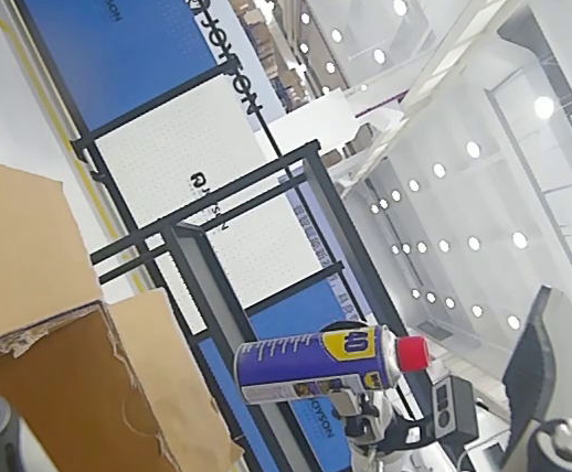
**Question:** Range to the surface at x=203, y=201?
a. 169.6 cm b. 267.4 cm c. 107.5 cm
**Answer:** c. 107.5 cm

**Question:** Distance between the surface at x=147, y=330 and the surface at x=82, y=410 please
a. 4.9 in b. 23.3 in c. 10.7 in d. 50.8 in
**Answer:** a. 4.9 in

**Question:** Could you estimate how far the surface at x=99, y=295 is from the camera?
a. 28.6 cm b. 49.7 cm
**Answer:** b. 49.7 cm

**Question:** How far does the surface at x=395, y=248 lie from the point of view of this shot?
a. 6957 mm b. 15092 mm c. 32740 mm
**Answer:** a. 6957 mm

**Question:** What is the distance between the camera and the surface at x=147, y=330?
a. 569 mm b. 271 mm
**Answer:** a. 569 mm

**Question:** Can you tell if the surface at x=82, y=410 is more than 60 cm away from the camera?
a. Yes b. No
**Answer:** b. No

